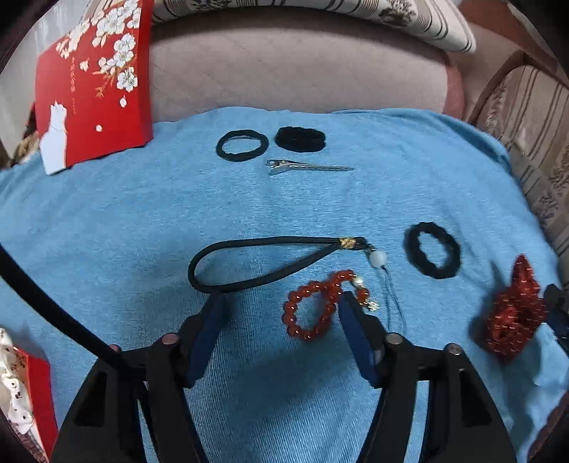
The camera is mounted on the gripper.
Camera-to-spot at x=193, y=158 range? 20.5 cm.
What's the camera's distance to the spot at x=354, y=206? I'd estimate 17.7 cm.
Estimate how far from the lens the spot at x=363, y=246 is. 15.4 cm from the camera.
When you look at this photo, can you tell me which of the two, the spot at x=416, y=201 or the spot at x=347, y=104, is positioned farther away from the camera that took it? The spot at x=347, y=104 is further.
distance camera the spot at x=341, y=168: 20.2 cm.
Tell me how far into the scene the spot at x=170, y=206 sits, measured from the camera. Roughly 16.7 cm from the viewpoint.
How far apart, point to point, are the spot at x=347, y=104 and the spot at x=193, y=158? The distance is about 27.3 cm.
